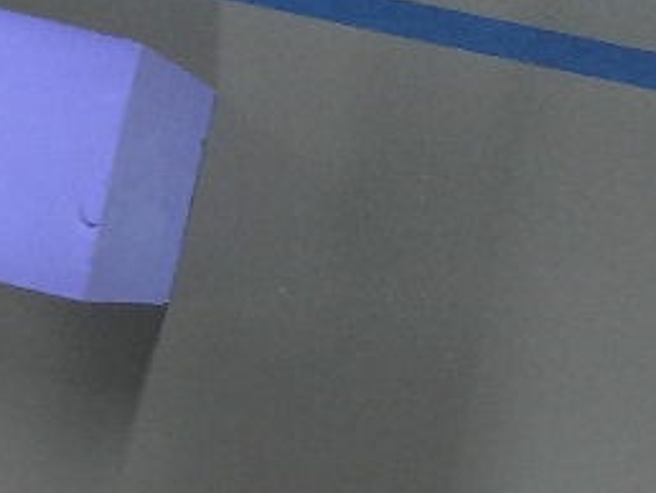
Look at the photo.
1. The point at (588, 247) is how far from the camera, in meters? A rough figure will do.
Roughly 0.32 m
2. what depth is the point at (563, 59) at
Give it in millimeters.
Roughly 322 mm
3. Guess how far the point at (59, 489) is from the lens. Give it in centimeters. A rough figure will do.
Roughly 34 cm
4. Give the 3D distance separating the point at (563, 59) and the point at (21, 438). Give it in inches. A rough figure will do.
Roughly 7 in
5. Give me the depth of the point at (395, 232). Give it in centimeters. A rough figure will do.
Roughly 33 cm
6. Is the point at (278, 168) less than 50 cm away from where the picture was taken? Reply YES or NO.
YES
